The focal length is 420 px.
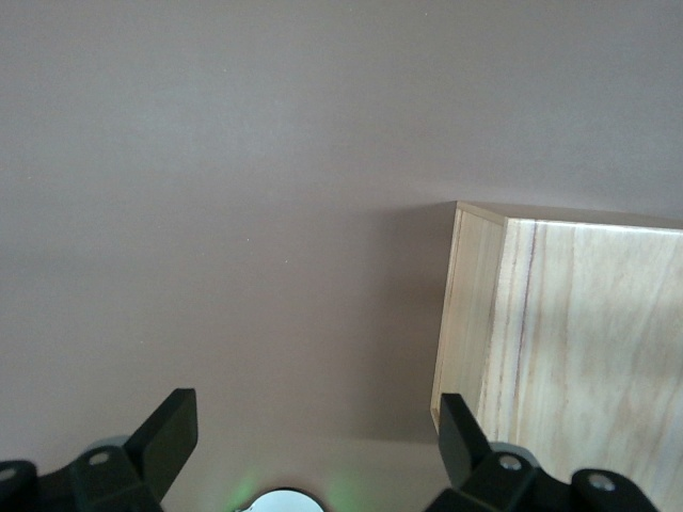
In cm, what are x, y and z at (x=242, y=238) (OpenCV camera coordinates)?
(-15.6, -3.4, 63.4)

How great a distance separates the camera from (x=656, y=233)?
15.95 inches

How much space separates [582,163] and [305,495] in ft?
2.318

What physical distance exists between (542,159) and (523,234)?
9.77 inches

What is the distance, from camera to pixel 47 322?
2.206 feet

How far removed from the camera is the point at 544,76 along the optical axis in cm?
57.2

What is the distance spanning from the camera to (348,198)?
0.616 meters

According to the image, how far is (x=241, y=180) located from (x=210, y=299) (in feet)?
0.637

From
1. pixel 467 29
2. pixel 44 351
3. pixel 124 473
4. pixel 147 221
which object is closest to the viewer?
pixel 124 473

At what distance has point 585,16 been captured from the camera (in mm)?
555

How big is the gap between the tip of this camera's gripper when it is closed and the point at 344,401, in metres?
0.551

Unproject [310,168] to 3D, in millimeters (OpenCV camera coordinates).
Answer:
(-51, -136, 608)

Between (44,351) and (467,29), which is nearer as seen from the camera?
(467,29)

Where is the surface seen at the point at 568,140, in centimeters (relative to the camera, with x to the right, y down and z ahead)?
(32.1, -17.3, 59.0)

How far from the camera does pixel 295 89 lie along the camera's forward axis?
0.585 m

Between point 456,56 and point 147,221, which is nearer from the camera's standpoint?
point 456,56

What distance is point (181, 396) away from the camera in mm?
141

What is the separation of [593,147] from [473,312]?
0.315m

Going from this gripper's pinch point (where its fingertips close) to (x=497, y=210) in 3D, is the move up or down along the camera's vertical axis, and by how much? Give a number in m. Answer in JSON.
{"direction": "up", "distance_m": 0.121}

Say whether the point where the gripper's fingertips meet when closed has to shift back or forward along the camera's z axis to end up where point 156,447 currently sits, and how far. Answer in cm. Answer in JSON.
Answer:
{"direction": "back", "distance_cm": 4.5}

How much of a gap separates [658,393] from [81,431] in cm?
85.7

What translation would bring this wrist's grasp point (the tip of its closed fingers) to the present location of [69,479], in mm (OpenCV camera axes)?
(-56, -10, -66)

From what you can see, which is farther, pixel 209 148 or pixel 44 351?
pixel 44 351

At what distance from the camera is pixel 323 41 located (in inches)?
22.44

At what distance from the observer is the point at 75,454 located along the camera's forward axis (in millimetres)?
724

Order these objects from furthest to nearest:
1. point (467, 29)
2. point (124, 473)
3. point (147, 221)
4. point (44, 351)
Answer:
point (44, 351)
point (147, 221)
point (467, 29)
point (124, 473)

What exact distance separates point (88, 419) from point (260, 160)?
54.0cm
